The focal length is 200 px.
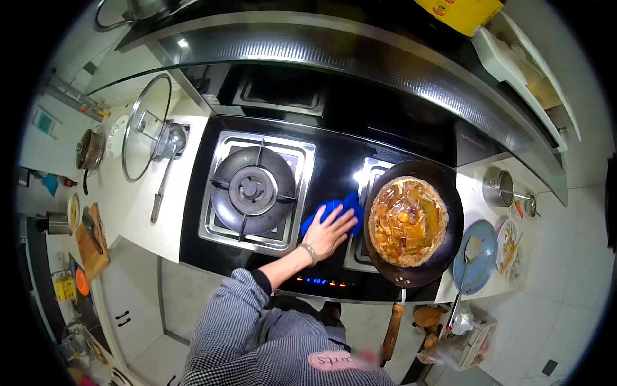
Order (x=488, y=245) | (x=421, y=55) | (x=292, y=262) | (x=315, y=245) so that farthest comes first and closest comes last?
(x=488, y=245) > (x=315, y=245) > (x=292, y=262) > (x=421, y=55)

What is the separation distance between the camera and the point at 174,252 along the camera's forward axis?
0.497m

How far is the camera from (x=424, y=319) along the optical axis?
1185 millimetres

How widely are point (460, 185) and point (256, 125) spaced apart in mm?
751

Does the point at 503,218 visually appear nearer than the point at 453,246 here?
No

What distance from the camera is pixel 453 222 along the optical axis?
486mm

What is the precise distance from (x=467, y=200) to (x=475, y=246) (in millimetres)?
181

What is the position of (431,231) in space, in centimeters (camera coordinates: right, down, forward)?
(32.8, 8.2, 50.9)

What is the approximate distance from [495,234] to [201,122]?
1.161m

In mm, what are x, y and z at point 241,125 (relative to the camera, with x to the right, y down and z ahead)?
(-250, -248, 565)

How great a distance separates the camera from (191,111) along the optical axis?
1.786ft

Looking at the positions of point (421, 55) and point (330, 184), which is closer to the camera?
point (421, 55)

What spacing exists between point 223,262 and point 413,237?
557 mm

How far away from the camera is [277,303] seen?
627 mm

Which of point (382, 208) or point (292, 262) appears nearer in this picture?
point (292, 262)

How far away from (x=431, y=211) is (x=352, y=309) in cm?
109.5

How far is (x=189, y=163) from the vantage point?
20.63 inches

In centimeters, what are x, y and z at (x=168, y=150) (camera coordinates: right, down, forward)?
(-50.1, -17.7, 50.0)

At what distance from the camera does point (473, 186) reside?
2.014 ft

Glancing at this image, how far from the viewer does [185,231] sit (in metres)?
0.516

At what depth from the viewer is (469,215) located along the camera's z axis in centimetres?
59.4

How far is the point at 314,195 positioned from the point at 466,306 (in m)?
1.175

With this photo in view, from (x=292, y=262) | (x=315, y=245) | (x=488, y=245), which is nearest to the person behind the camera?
(x=292, y=262)
